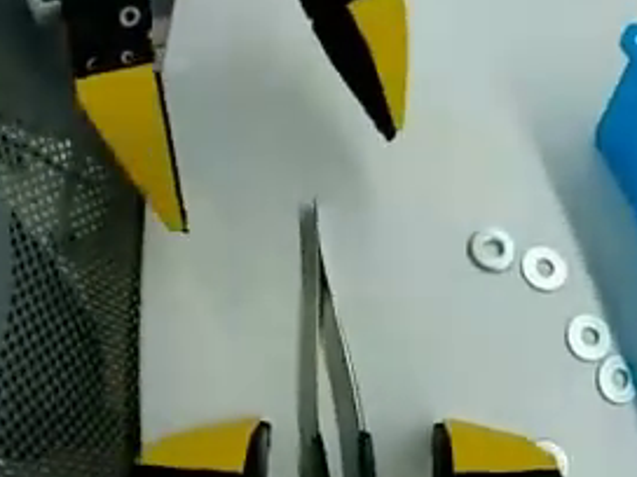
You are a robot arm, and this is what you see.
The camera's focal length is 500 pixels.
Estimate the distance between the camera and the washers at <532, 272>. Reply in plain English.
5.9 inches from the camera.
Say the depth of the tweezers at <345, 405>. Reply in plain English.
Estimated at 5.2 inches.
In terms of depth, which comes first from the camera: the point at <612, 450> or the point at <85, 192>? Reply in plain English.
I'd say the point at <612, 450>.
